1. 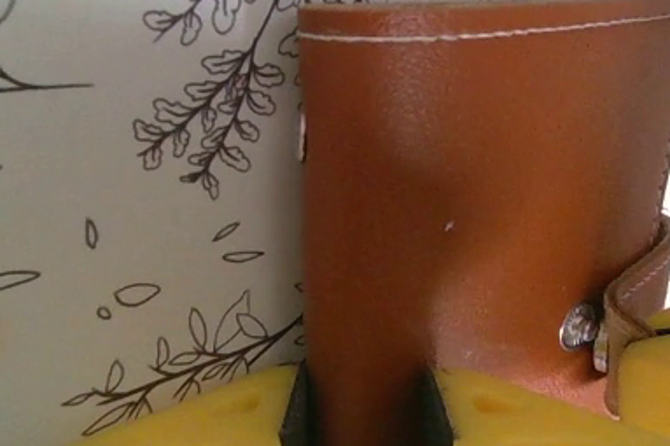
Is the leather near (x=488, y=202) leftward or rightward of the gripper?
right

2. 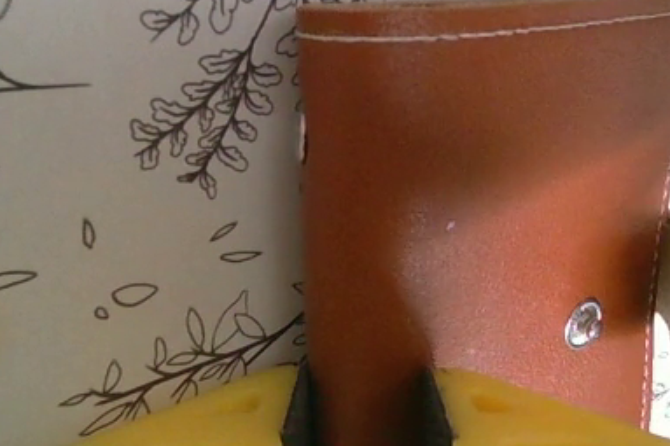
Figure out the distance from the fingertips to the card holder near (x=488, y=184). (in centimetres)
3.4 centimetres

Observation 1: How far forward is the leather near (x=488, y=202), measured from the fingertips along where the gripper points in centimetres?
0.6 centimetres

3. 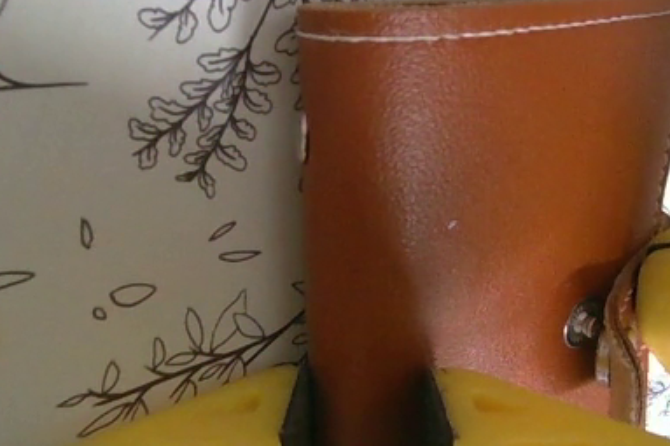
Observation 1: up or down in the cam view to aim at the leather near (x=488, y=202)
up

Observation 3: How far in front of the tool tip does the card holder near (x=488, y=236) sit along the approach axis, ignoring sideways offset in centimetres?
0.6 centimetres

